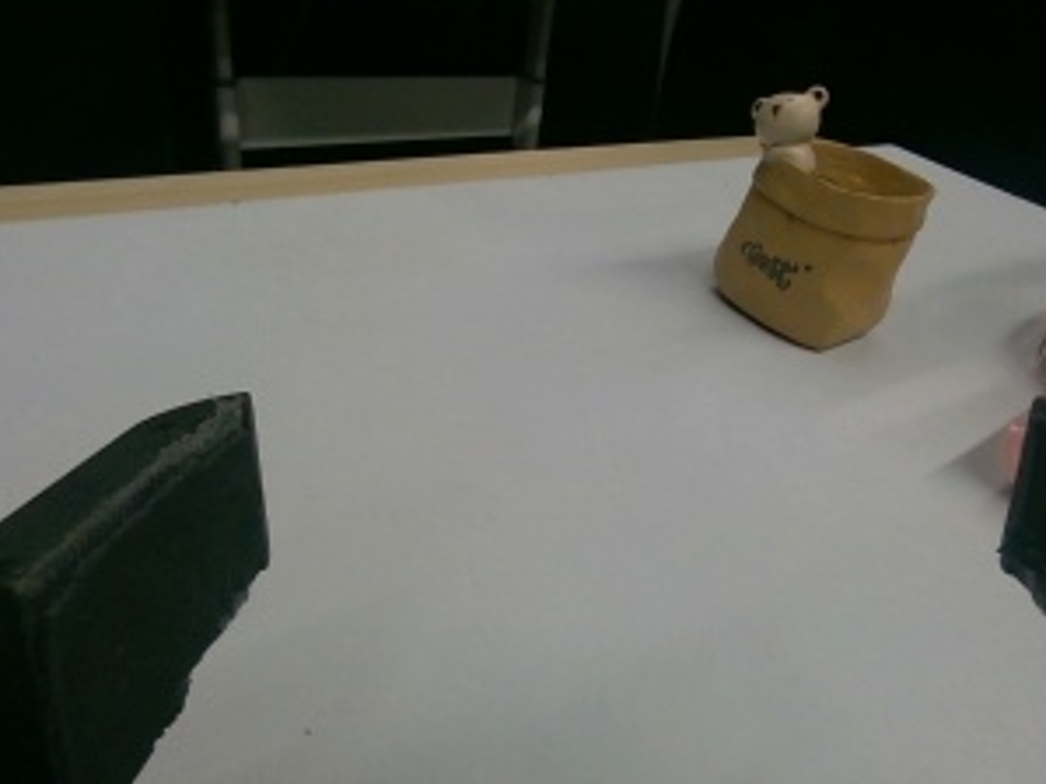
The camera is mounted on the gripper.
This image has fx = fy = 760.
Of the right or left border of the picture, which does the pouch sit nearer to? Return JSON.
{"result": "right"}

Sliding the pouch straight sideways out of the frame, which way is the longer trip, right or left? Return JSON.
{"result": "left"}

